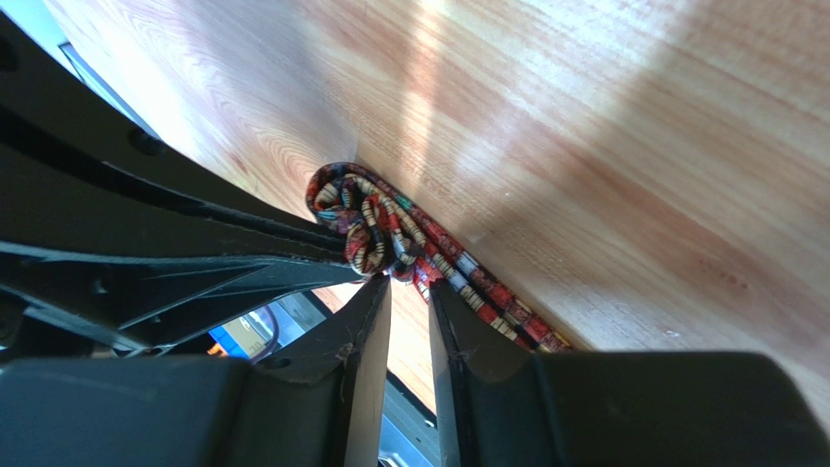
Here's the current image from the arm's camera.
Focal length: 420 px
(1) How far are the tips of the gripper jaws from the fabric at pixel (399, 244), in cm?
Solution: 1.8cm.
